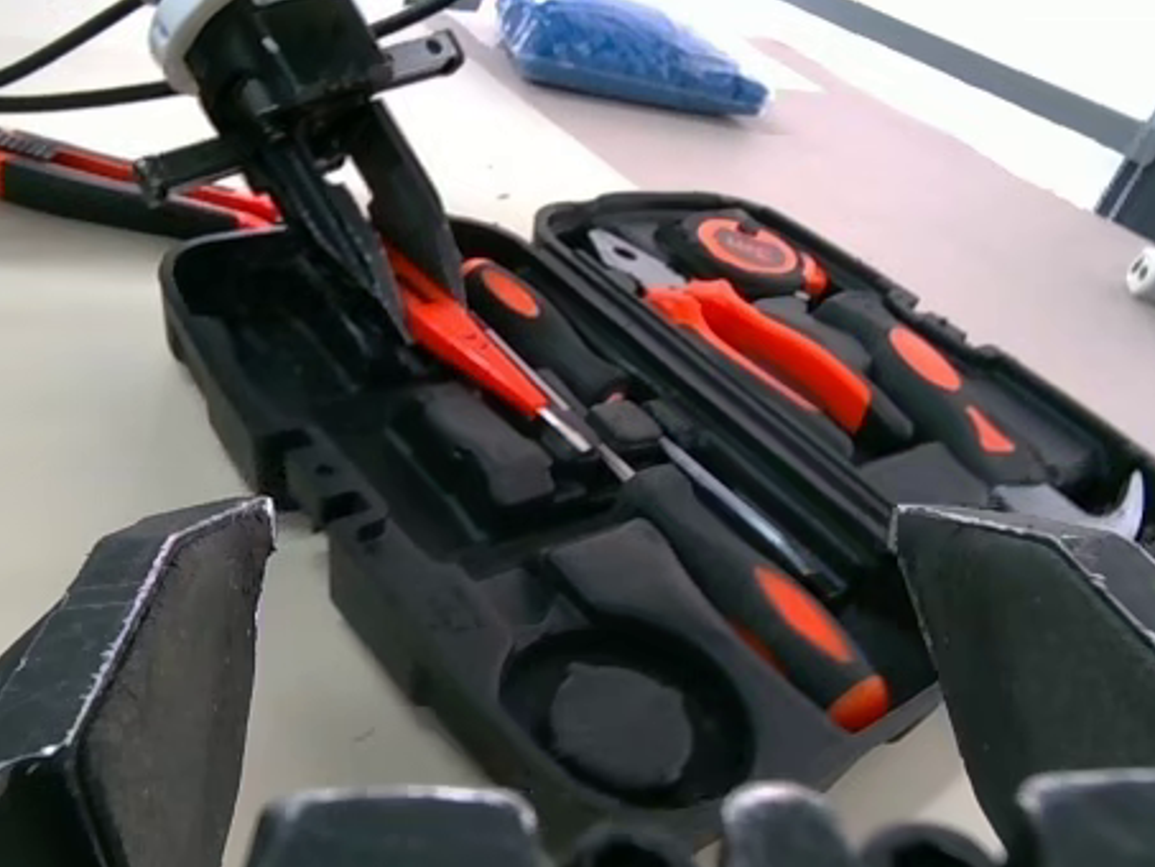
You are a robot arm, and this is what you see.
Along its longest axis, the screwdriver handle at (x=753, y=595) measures 9.0 centimetres.
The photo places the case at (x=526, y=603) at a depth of 25.0 centimetres.
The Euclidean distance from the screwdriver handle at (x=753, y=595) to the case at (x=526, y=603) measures 5.7 centimetres.
